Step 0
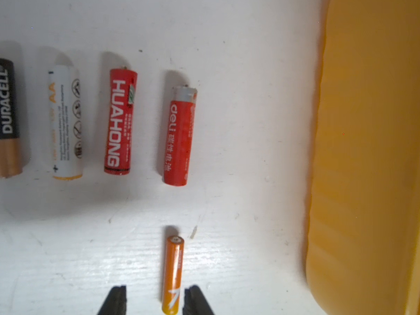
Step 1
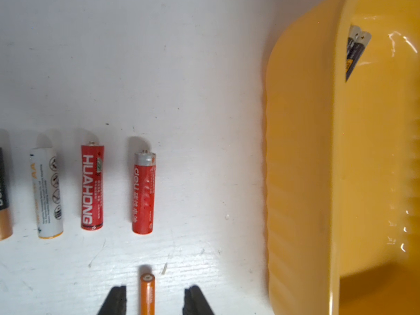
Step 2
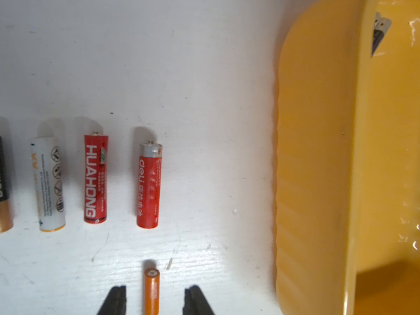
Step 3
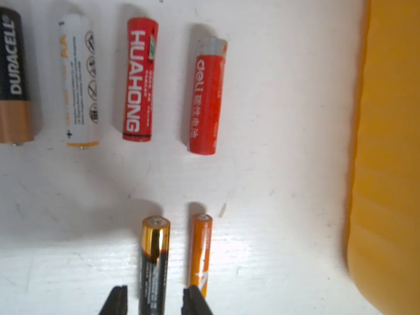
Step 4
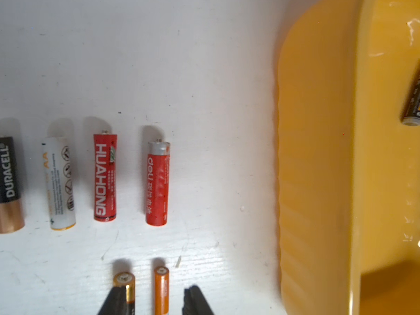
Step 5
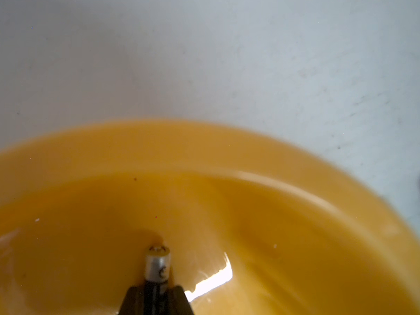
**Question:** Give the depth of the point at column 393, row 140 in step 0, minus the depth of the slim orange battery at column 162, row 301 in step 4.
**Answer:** -2.9 cm

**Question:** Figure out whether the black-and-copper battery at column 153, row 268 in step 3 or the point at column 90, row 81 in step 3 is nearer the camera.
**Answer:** the point at column 90, row 81 in step 3

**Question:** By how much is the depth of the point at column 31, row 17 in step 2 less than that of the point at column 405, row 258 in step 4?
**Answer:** 13.5 cm

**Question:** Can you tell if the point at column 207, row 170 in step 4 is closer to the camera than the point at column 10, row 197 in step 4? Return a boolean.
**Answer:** false

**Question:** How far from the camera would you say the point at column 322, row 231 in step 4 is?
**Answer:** 14.2 cm

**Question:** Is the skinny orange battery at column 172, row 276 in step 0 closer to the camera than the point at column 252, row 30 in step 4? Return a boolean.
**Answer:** true

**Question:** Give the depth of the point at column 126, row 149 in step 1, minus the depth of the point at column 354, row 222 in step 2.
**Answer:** 2.2 cm

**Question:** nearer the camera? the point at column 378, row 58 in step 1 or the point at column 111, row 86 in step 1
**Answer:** the point at column 111, row 86 in step 1

